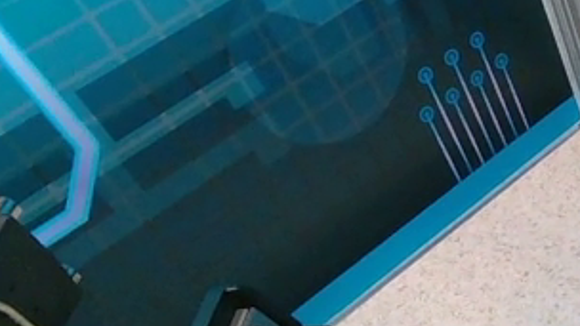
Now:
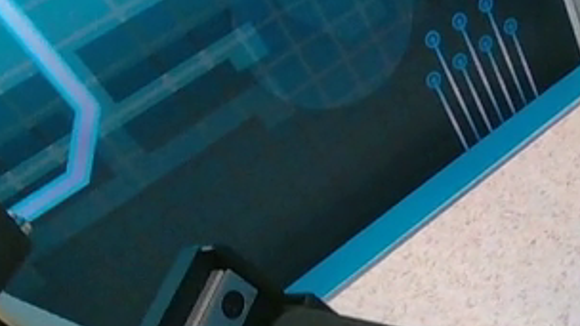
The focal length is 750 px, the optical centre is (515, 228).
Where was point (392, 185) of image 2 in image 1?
[386, 218]
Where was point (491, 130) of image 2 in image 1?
[483, 162]
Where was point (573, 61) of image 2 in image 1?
[563, 95]
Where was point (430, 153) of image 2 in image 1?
[422, 186]
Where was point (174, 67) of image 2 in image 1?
[173, 106]
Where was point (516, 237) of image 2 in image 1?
[509, 269]
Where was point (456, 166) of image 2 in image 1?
[449, 198]
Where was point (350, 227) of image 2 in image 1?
[344, 260]
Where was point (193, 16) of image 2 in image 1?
[192, 56]
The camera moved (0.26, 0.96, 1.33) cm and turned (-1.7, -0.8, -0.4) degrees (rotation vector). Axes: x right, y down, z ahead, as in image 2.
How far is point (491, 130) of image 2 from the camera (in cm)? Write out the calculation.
Match in image 1: (483, 162)
Lens distortion: small
With the camera's turn undone = (483, 162) rotated by (1.7, 0.8, 0.4) degrees = (494, 139)
Disparity in y = 139 - 130 = 9 px, too small to triangulate
Depth by eye ≈ 87.6 cm
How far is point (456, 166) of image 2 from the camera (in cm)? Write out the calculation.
Match in image 1: (449, 198)
Lens distortion: small
With the camera's turn undone = (449, 198) rotated by (1.7, 0.8, 0.4) degrees = (460, 175)
Disparity in y = 175 - 166 = 9 px, too small to triangulate
Depth by eye ≈ 84.6 cm
